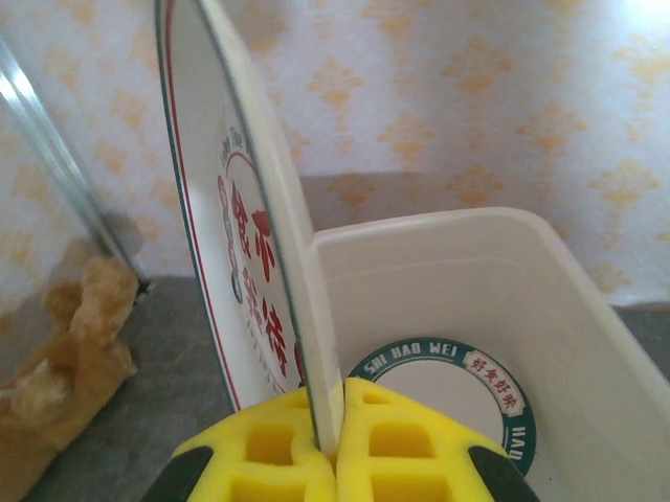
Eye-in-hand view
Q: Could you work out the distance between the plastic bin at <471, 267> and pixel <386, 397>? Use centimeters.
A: About 34.0 cm apart.
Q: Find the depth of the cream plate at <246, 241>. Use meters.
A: Estimated at 0.152 m.
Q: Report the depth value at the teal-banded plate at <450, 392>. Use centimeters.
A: Its depth is about 40.2 cm.
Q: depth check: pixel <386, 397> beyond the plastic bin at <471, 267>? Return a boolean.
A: False
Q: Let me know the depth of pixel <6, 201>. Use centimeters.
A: It's about 54.2 cm away.
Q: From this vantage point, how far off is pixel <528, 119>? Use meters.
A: The depth is 0.396 m.
